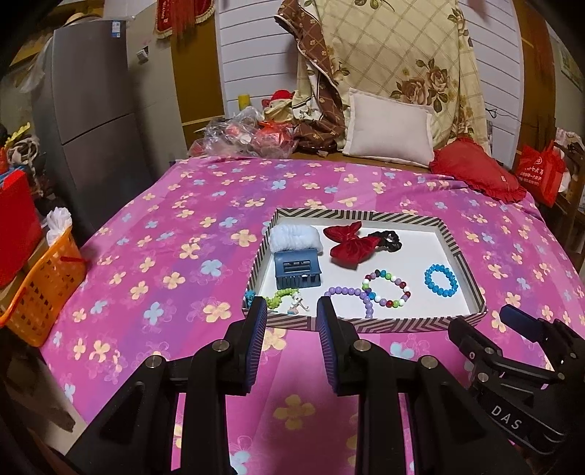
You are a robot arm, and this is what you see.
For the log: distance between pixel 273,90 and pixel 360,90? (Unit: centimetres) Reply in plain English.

The 3D distance between pixel 273,90 and pixel 360,90 comes to 45.4cm.

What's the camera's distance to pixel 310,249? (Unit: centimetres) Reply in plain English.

From the lens, pixel 310,249 is about 33.4cm away.

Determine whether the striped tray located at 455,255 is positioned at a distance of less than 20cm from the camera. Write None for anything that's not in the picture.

no

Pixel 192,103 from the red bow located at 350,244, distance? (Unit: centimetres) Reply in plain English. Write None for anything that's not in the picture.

The direct distance between pixel 192,103 and the red bow located at 350,244 works out to 134.0cm.

